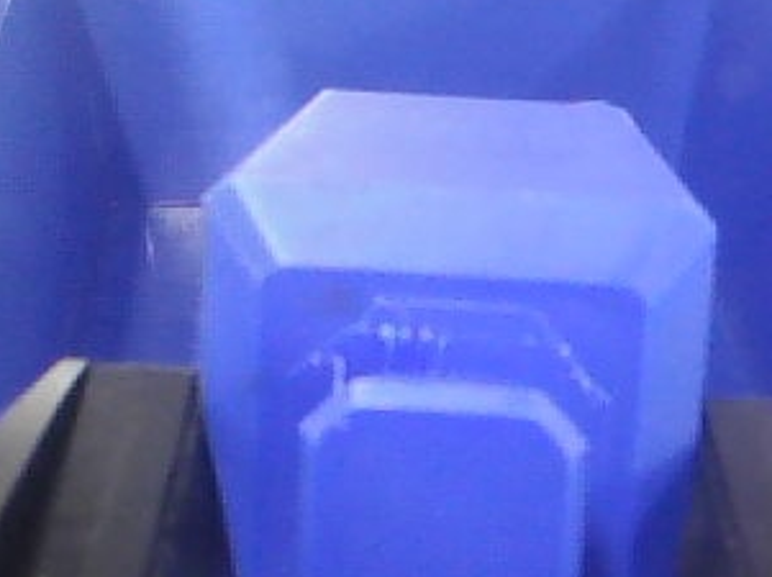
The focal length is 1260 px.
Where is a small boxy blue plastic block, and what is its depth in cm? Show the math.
Location: (455, 301)
Edge pixels: (201, 364), (701, 387)
Apparent size = sqrt((701 - 201)^2 + (387 - 364)^2) = 501 px
Physical size ≈ 4.0 cm
Depth = focal length * physical size / apparent size = 1260 * 4.0 / 501 = 10.1 cm
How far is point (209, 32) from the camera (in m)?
0.614
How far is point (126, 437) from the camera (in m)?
0.100
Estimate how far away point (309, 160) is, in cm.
10.8
